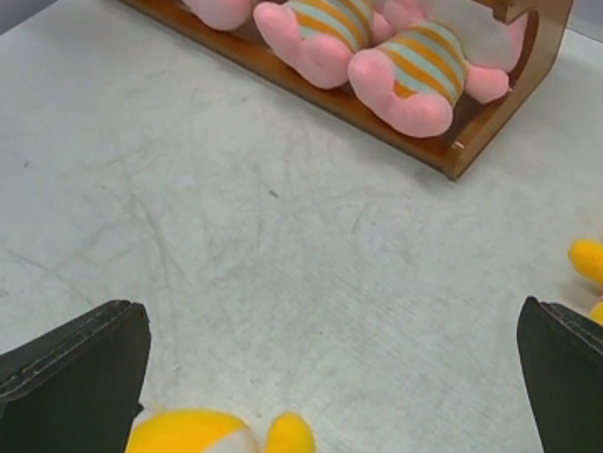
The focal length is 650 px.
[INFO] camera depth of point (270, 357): 18.7 inches
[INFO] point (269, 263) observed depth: 20.6 inches
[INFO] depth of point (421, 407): 17.4 inches
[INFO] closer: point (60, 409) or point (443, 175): point (60, 409)
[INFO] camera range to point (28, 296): 20.6 inches
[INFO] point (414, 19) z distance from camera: 21.4 inches
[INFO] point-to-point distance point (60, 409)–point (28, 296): 17.8 inches
